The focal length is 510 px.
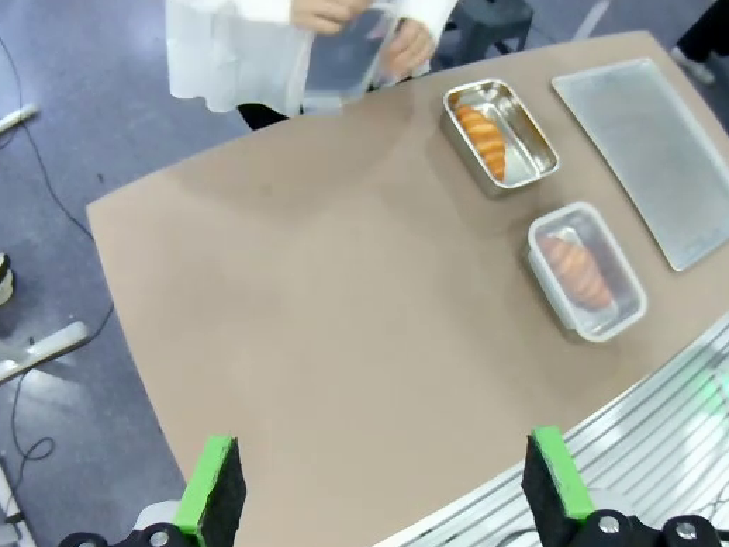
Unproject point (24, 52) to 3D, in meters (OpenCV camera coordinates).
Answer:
(-1.529, -1.012, 1.785)

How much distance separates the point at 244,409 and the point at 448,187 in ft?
1.409

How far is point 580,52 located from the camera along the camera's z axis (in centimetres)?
89.5

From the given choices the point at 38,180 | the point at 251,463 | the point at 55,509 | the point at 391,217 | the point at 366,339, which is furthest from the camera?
the point at 38,180

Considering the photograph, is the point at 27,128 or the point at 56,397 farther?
the point at 27,128

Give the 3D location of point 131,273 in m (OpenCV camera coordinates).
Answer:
(-0.322, -0.003, 0.657)

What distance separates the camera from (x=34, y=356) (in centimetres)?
136.7

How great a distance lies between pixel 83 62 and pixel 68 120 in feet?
0.987

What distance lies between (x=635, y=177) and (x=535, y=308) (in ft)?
1.110

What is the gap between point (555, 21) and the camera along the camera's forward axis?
2.162 m

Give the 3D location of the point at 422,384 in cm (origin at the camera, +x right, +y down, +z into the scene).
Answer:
(7.6, 14.4, 64.9)

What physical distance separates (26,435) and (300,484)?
1283 millimetres

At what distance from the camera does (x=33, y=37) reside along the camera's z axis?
1.817 meters

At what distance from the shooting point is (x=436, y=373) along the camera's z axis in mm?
656

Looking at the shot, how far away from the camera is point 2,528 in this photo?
1133 mm

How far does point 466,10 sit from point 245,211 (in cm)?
126.2

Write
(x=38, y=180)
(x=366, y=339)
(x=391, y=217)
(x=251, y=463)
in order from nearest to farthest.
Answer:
(x=251, y=463), (x=366, y=339), (x=391, y=217), (x=38, y=180)

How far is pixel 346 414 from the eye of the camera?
626 mm

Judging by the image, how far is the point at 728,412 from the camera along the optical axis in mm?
825

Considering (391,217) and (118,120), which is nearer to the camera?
(391,217)

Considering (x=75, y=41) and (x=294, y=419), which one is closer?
(x=294, y=419)

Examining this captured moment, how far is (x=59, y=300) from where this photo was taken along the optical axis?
1493 mm

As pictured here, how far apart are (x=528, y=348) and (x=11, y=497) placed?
1.589 m
